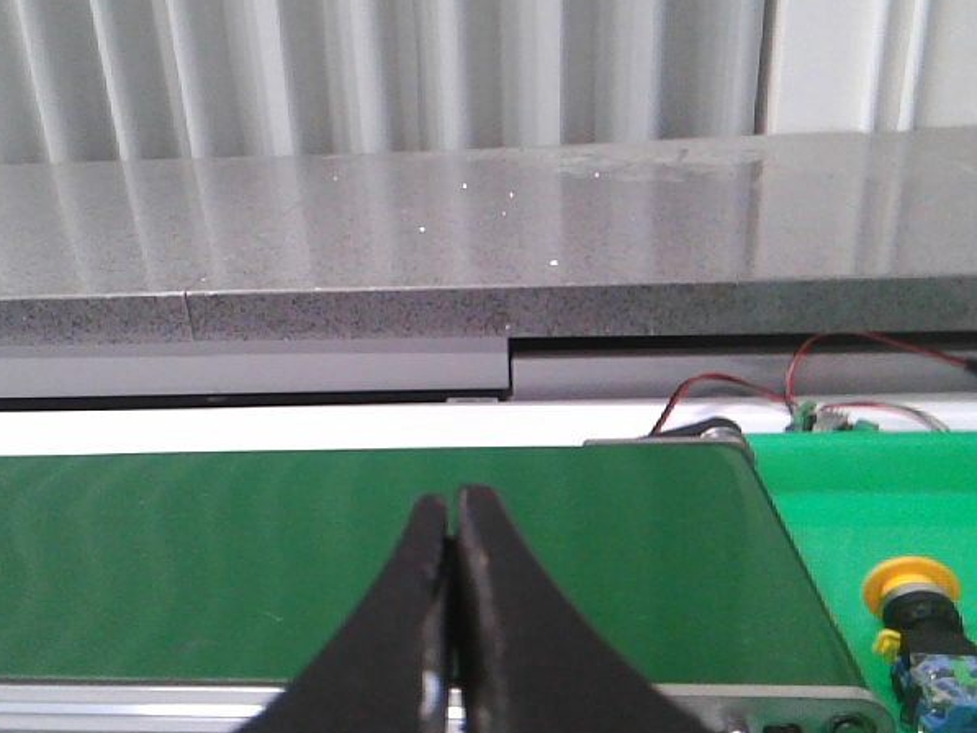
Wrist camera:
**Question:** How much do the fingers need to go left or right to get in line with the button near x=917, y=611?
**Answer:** Right 19.0 centimeters.

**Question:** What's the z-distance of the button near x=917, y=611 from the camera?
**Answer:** 33.7 centimeters.

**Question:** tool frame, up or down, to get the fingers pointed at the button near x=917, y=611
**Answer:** Down.

